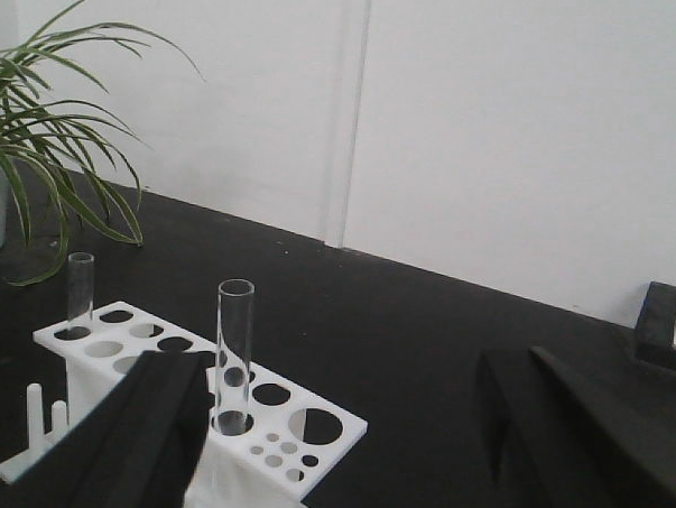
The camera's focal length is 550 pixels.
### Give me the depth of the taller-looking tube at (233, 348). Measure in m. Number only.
0.288

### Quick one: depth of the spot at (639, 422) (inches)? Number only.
3.4

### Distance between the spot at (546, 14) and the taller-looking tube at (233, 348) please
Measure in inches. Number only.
23.2

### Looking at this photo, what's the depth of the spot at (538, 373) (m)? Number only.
0.109

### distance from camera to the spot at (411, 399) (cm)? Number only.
51.3

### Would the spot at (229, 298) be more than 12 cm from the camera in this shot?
Yes.

